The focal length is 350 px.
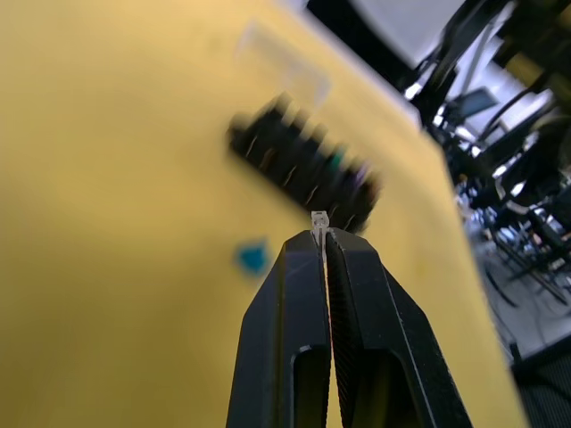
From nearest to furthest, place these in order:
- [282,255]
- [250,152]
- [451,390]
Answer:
[451,390] → [282,255] → [250,152]

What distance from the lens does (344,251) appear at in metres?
0.076

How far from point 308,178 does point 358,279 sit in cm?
14.8

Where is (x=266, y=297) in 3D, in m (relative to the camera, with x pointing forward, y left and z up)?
(0.067, 0.003, -0.016)

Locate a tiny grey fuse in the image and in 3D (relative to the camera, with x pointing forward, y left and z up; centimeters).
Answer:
[318, 218], at (10.5, -1.0, -0.2)

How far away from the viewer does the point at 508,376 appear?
245mm

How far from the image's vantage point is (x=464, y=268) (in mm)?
319

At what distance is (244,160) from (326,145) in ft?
0.185

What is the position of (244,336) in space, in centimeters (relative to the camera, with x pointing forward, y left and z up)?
(6.2, 0.7, -2.2)

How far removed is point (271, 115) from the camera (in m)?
0.220

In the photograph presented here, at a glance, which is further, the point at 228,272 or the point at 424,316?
the point at 228,272

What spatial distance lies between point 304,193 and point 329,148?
0.132ft

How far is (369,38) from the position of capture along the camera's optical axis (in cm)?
84.9

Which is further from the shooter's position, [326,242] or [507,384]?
[507,384]

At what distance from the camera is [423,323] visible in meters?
0.063

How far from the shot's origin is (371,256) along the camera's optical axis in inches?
2.94

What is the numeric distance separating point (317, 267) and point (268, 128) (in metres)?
0.157

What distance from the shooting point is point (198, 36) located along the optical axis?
0.999ft

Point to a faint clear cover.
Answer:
[281, 64]
